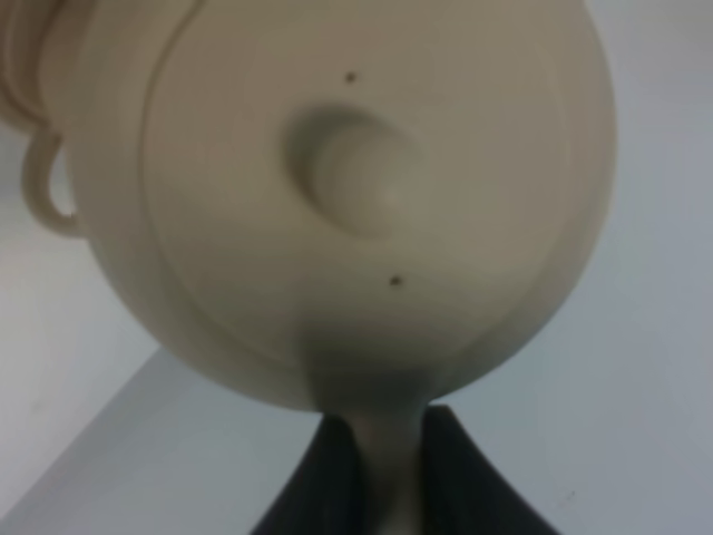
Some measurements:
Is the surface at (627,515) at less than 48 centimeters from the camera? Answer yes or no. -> Yes
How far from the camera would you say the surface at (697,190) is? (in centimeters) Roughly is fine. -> The surface at (697,190) sits about 33 centimeters away.
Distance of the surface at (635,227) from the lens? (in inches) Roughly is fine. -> 13 inches from the camera.
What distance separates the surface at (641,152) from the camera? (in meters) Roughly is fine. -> The camera is 0.34 meters from the surface at (641,152).
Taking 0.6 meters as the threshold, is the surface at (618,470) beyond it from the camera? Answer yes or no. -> No
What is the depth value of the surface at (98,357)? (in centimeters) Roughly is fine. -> The surface at (98,357) sits about 31 centimeters away.
